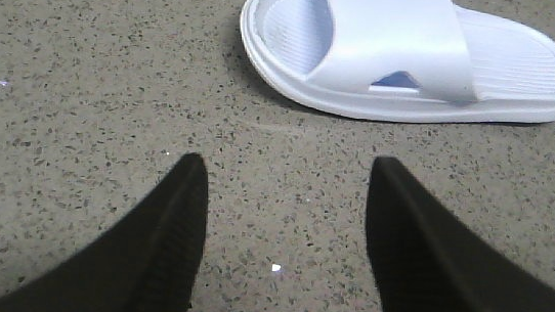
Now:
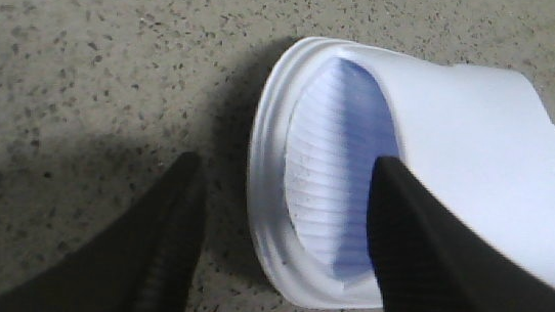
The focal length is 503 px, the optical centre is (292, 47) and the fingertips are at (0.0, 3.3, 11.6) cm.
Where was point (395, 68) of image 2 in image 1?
out of view
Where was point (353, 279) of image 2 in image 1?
[311, 72]
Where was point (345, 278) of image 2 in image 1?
[308, 73]
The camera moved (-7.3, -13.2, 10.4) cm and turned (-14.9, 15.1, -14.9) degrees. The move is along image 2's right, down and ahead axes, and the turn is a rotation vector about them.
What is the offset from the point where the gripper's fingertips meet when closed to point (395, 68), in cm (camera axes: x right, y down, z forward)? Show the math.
Match in image 1: out of view, so can't triangulate
Depth by eye ≈ 19.0 cm
Right of the camera = (x − centre x) × depth ÷ focal length = (395 − 292) × 19.0 ÷ 503 = 3.9 cm
Down from the camera = (y − centre y) × depth ÷ focal length = (68 − 47) × 19.0 ÷ 503 = 0.8 cm
Offset = (right, down, depth) − fingertips = (3.9, 0.8, 19.0) − (0.0, 3.3, 11.6) = (3.9, -2.5, 7.4) cm
Between the fingers? no
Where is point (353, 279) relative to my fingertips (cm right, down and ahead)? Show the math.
Match in image 1: (311, 72)
Lens distortion: small
Without the rotation = (311, 72) rotated by (14.9, -15.1, 14.9) degrees = (186, -74)
Disparity in y = -74 − 279 = -353 px
Pixels from centre = -74 − 47 = -121 px
Depth = (focal length × move down − pixels from centre × move ahead) ÷ disparity = (503 × (-13.2) − (-121) × 10.4) ÷ (-353) = (-6639.6 − (-1258.4)) ÷ (-353) = -5381.2 ÷ (-353) = 15.2 cm
Right of the camera = (x − centre x) × depth ÷ focal length = (353 − 292) × 15.2 ÷ 503 = 1.8 cm
Down from the camera = (y − centre y) × depth ÷ focal length = (279 − 47) × 15.2 ÷ 503 = 7.0 cm
Offset = (right, down, depth) − fingertips = (1.8, 7.0, 15.2) − (0.0, 3.3, 11.6) = (1.8, 3.7, 3.6) cm
Between the fingers? no
